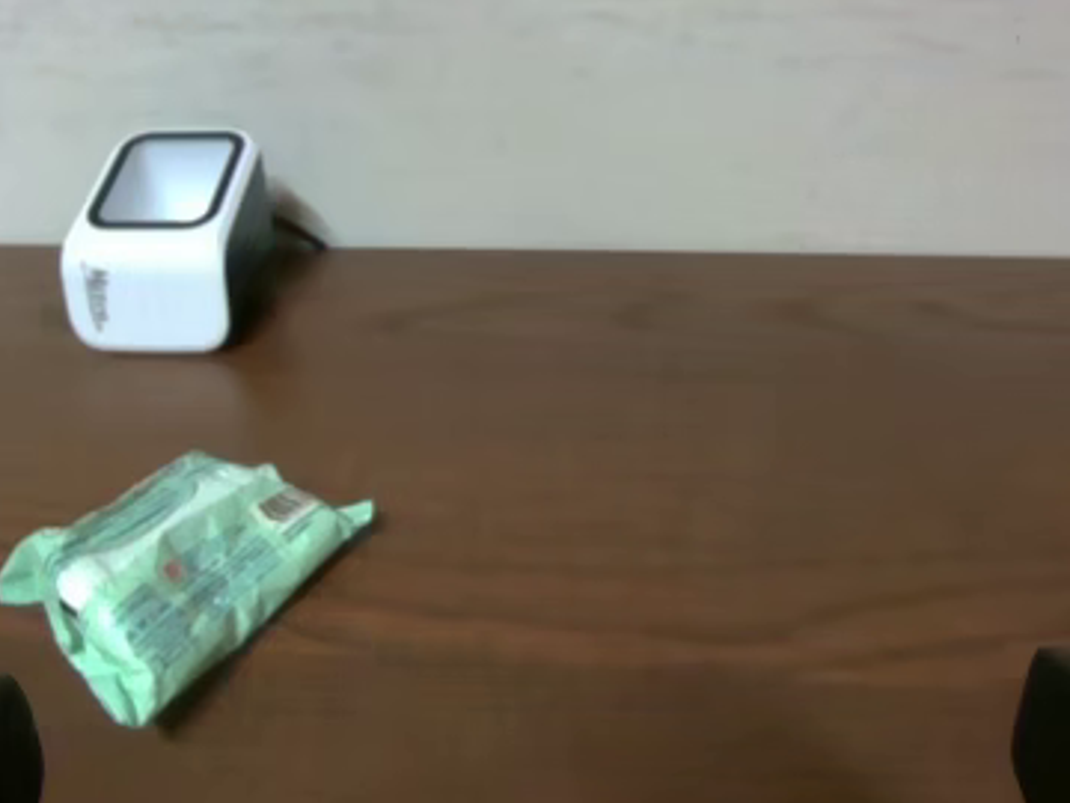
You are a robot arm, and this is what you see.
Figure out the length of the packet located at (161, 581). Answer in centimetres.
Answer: It's about 10cm long.
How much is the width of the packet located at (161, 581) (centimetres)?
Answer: Something like 6cm.
